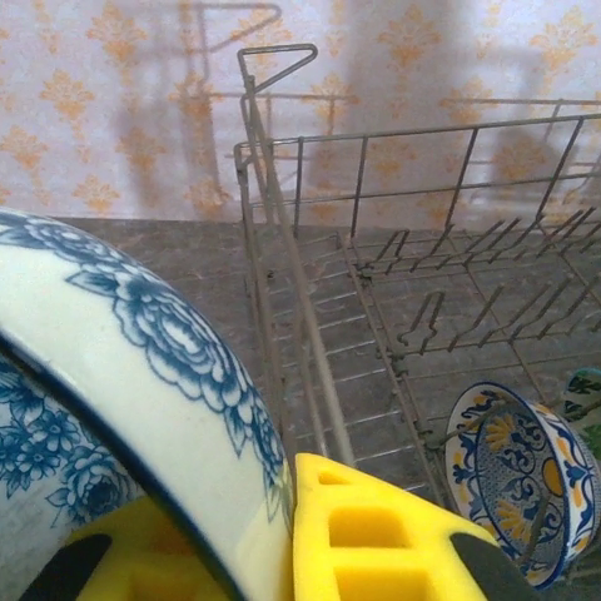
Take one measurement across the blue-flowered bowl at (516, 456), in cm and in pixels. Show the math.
Actual size ~ 11.3 cm
Edge pixels: (453, 408), (587, 542)
Apparent size = sqrt((587 - 453)**2 + (542 - 408)**2) = 190 px
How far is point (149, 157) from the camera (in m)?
0.57
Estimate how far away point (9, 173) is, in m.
0.60
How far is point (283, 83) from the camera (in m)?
0.50
